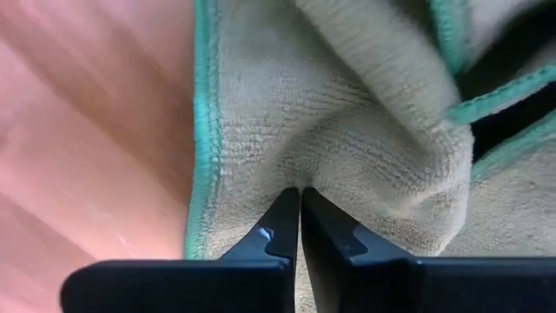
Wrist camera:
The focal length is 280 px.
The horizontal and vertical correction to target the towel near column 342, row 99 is 1.0 cm to the right and 4.1 cm up.
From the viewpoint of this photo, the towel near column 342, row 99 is 8.6 cm away.
